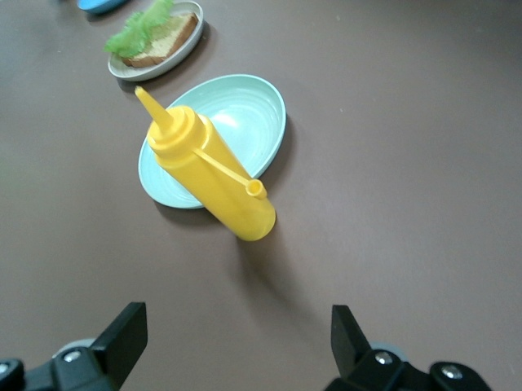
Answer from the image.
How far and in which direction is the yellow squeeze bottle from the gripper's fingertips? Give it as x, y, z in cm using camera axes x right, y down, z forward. (-3.6, -9.0, 4.1)
